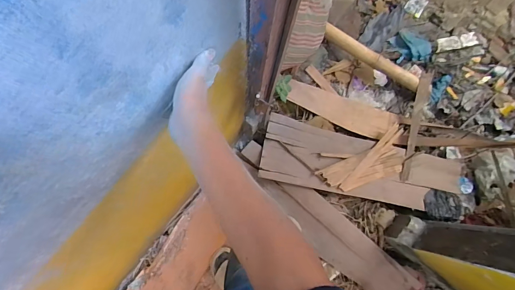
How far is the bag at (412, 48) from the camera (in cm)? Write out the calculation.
Edges: (388, 43), (431, 43)
True size: about 19.3 cm
Size in the image = 431 - 388 = 43 px
Focal length: about 350 px
Distance = focal length * true size / size in the image = 350 * 19.3 / 43 = 157.1 cm
